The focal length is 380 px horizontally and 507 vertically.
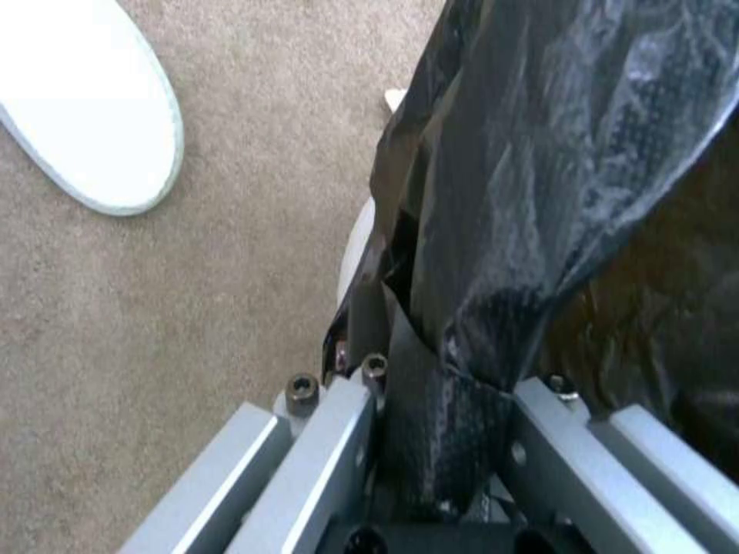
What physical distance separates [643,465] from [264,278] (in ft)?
1.15

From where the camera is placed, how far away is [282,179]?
15.96 inches

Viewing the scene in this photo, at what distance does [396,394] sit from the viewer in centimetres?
8.9

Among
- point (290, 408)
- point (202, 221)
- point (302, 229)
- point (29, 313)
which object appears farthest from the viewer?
point (302, 229)

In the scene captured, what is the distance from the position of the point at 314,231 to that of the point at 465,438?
353 millimetres

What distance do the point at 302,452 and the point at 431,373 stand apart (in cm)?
2.9

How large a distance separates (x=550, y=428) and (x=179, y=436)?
0.33 metres

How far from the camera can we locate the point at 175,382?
329 millimetres

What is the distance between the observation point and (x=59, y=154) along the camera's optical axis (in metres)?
0.28

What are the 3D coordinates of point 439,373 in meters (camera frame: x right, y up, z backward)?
(0.015, -0.015, -0.078)

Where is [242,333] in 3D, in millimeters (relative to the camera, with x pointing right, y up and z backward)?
(-123, -42, -364)

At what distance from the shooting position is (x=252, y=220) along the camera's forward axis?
1.258ft

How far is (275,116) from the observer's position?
41.2 cm

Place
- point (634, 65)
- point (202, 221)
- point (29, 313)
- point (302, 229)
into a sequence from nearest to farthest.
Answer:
point (634, 65), point (29, 313), point (202, 221), point (302, 229)

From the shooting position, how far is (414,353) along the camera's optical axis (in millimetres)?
84

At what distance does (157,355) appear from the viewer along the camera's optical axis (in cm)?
32.5

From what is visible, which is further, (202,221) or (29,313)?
(202,221)

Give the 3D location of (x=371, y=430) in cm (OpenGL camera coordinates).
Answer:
(0.1, -2.8, -9.1)

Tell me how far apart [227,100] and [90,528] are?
0.31m

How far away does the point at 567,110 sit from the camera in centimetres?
6.1

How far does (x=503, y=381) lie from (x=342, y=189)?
38.3 centimetres
